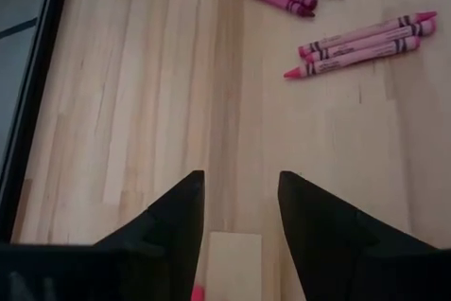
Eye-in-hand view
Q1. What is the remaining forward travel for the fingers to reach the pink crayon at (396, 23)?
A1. Around 5.0 inches forward.

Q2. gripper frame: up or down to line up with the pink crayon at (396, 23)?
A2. It's up in the gripper's frame.

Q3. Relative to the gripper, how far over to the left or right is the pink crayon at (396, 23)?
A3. Close to 4.5 inches to the right.

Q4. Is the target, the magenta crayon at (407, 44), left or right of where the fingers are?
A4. Right!

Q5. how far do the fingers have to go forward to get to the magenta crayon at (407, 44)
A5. About 4.6 inches.

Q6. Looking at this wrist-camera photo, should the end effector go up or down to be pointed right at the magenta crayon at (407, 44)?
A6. Up in the wrist-cam view.

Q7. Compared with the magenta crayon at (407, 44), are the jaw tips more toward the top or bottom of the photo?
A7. The jaw tips are closer to the bottom edge than the magenta crayon at (407, 44).

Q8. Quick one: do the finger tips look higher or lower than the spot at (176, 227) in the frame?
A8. The finger tips are higher in the frame.

